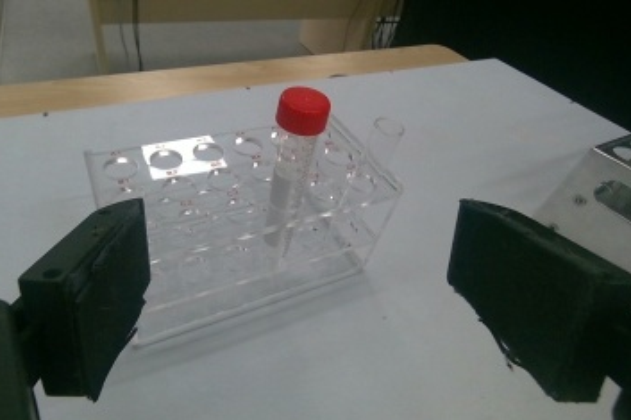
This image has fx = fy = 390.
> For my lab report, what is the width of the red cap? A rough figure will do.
2 cm
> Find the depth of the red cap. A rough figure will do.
15 cm
